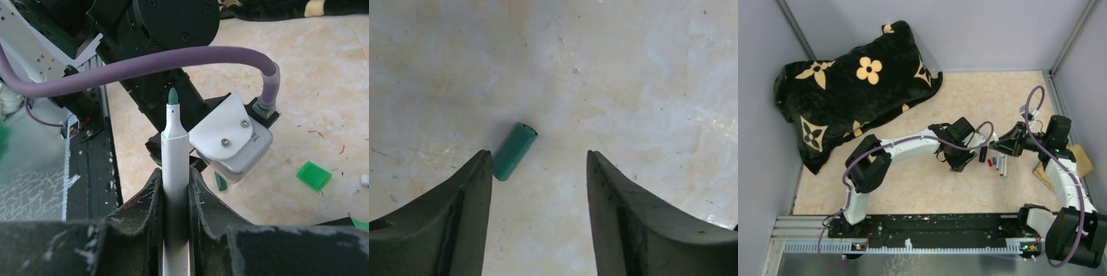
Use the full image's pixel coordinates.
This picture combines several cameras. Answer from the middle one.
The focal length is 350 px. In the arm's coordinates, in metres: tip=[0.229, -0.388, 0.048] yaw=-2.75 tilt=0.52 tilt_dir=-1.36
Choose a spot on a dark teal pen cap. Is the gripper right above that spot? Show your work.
Dark teal pen cap: at (515, 151)
Going straight down, the gripper lands at: (533, 131)
Offset right in the image: about -0.009 m
Offset up in the image: about -0.010 m
Image right, in the arm's axes = (cos(yaw), sin(yaw)) = (cos(-2.75), sin(-2.75)) = (-0.924, -0.382)
Image up, in the arm's axes = (-sin(yaw), cos(yaw)) = (0.382, -0.924)
Move = offset right * image right + offset up * image up = -0.009 * (-0.924, -0.382) + (-0.010) * (0.382, -0.924) = (0.004, 0.013) m
Goal = tip + move = (0.229, -0.388) + (0.004, 0.013) = (0.233, -0.375) m
Distance to move = sqrt(0.004^2 + 0.013^2) = 0.014 m
Lined up (within 0.02 m)? 0.014 < 0.02, so yes
